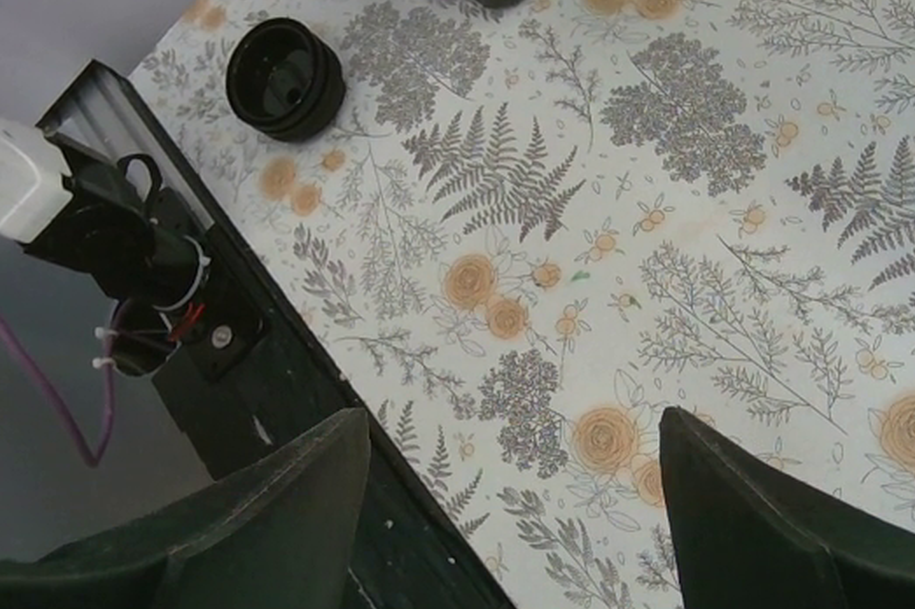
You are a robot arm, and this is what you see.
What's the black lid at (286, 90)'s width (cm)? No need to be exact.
About 9 centimeters, judging by the image.
